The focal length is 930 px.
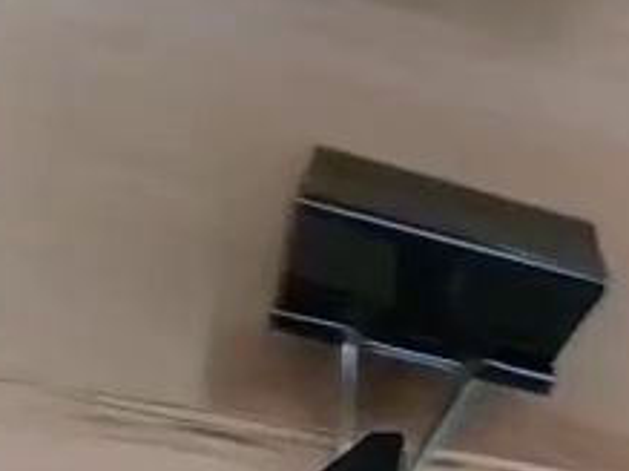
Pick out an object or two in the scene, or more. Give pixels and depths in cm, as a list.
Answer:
- small black binder clip [440, 268]: 10.2 cm

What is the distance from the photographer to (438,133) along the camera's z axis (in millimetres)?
104

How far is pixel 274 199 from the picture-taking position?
0.358ft

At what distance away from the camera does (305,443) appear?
0.121m

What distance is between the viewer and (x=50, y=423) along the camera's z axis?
0.124 meters

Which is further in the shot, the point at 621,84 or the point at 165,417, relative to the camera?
the point at 165,417

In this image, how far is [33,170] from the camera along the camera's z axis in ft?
0.367

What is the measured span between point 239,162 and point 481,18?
0.031 meters

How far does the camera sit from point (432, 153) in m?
0.105

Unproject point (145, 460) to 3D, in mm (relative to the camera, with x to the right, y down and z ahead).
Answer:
(-21, 29, 125)

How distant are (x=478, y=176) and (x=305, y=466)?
0.045 m

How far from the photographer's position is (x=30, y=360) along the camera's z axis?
0.121 meters

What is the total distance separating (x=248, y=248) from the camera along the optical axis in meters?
0.112

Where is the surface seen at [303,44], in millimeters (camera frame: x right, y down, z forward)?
(-1, -20, 102)

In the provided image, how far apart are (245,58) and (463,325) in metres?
0.038
